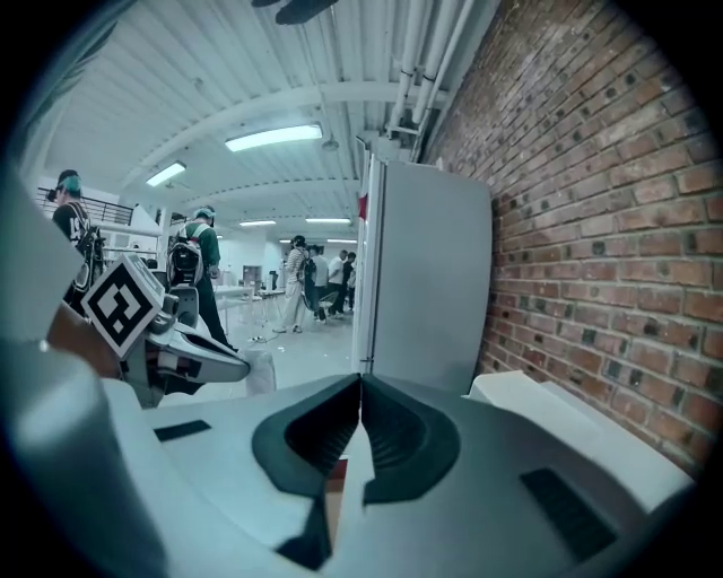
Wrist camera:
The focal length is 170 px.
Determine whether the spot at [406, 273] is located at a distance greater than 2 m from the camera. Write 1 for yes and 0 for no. 0
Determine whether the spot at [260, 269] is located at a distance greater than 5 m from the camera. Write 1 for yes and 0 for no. 0
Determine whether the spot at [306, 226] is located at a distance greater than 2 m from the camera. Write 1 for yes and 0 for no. 1
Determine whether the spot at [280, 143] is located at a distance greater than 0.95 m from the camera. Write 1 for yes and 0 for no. 1
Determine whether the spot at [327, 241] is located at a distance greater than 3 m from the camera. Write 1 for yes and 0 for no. 1
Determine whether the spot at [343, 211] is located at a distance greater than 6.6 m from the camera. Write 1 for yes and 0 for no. 0
